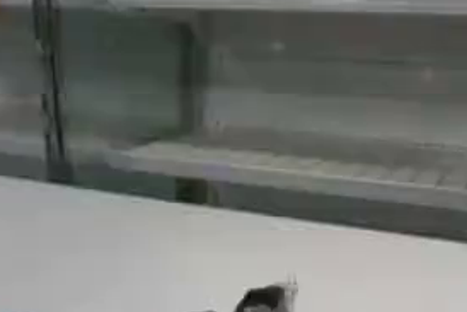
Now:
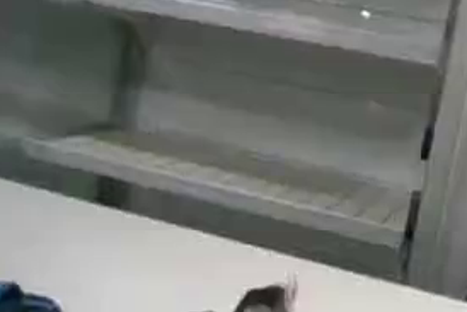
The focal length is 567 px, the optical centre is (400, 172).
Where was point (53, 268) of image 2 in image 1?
[155, 274]
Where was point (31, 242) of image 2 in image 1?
[130, 251]
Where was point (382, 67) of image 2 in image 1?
[443, 29]
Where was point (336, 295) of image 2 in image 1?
[442, 270]
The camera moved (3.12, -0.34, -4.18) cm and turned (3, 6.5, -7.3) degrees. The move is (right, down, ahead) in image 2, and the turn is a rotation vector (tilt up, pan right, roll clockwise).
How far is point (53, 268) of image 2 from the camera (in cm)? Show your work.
Same point in image 1: (155, 274)
Lens distortion: small
With the camera's turn undone = (155, 274) rotated by (-3, -6.5, 7.3) degrees = (58, 273)
Shift in x = 58 - 53 = 5 px, too small to triangulate
Depth by eye ~ 54.2 cm
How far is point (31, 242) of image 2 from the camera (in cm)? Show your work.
Same point in image 1: (130, 251)
Lens distortion: small
With the camera's turn undone = (130, 251) rotated by (-3, -6.5, 7.3) degrees = (33, 246)
Shift in y = 246 - 242 = 4 px, too small to triangulate
Depth by eye ~ 59.0 cm
